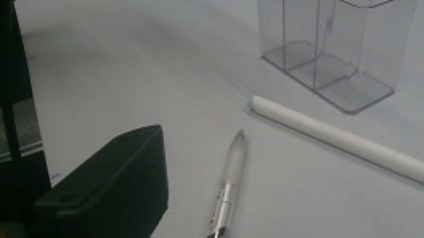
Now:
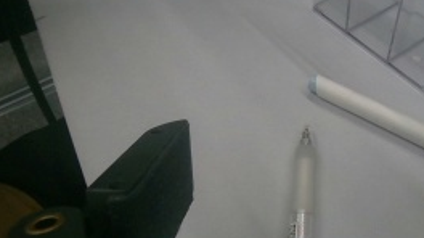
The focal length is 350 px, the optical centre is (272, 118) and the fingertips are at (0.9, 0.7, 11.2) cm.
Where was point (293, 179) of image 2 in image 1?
[225, 163]
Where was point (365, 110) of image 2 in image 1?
[289, 118]
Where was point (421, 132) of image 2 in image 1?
[332, 132]
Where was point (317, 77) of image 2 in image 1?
[254, 97]
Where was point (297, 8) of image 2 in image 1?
[248, 57]
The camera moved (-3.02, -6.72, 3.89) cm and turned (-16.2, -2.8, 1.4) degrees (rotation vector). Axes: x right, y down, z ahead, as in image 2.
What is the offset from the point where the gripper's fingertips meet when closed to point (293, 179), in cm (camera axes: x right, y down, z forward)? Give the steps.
In image 1: (225, 163)
Lens distortion: small
Without the rotation = (225, 163) rotated by (16.2, 2.8, -1.4) degrees = (242, 64)
Disparity in y = 64 - 179 = -115 px
Pixels from centre = 64 - 118 = -54 px
Depth = (focal length * move down - pixels from centre * move ahead) / disparity = (350 * (-6.72) - (-54) * 3.89) / (-115) = (-2352 - (-210.06)) / (-115) = -2141.94 / (-115) = 18.6 cm
Right of the camera = (x - centre x) * depth / focal length = (293 - 272) * 18.6 / 350 = 1.1 cm
Down from the camera = (y - centre y) * depth / focal length = (179 - 118) * 18.6 / 350 = 3.2 cm
Offset = (right, down, depth) - fingertips = (1.1, 3.2, 18.6) - (0.9, 0.7, 11.2) = (0.2, 2.5, 7.4) cm
Would the fingertips close on that exact spot? no
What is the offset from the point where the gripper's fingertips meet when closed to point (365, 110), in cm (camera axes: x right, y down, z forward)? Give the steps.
In image 1: (289, 118)
Lens distortion: small
Without the rotation = (289, 118) rotated by (16.2, 2.8, -1.4) degrees = (306, 15)
Disparity in y = 15 - 110 = -95 px
Pixels from centre = 15 - 118 = -103 px
Depth = (focal length * move down - pixels from centre * move ahead) / disparity = (350 * (-6.72) - (-103) * 3.89) / (-95) = (-2352 - (-400.67)) / (-95) = -1951.33 / (-95) = 20.5 cm
Right of the camera = (x - centre x) * depth / focal length = (365 - 272) * 20.5 / 350 = 5.4 cm
Down from the camera = (y - centre y) * depth / focal length = (110 - 118) * 20.5 / 350 = -0.5 cm
Offset = (right, down, depth) - fingertips = (5.4, -0.5, 20.5) - (0.9, 0.7, 11.2) = (4.5, -1.2, 9.3) cm
Would the fingertips close on that exact spot? no
